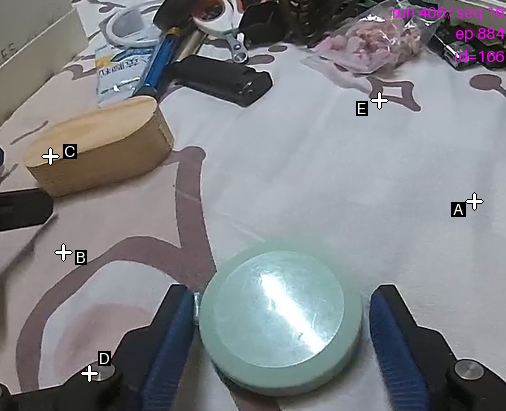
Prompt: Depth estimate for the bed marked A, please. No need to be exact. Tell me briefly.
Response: Estimated at 127 mm.

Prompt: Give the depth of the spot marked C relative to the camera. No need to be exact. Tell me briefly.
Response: It's 181 mm away.

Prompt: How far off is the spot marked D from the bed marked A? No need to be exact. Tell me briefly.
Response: Just about 132 mm.

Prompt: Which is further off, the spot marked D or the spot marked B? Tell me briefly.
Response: The spot marked B is further away.

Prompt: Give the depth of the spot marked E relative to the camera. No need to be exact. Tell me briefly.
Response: I'd say 180 mm.

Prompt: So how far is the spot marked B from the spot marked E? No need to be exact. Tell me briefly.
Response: Approximately 164 mm.

